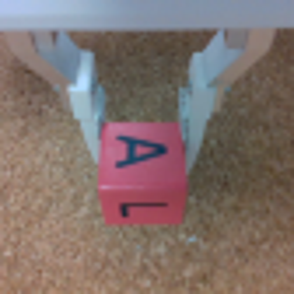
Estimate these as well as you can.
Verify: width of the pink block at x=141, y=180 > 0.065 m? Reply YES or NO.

NO

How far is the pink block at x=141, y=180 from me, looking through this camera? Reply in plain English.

In camera coordinates, the pink block at x=141, y=180 has a depth of 156 mm.

